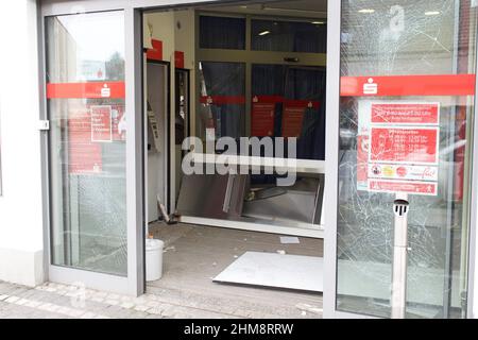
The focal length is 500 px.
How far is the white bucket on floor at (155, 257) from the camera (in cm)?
457.8
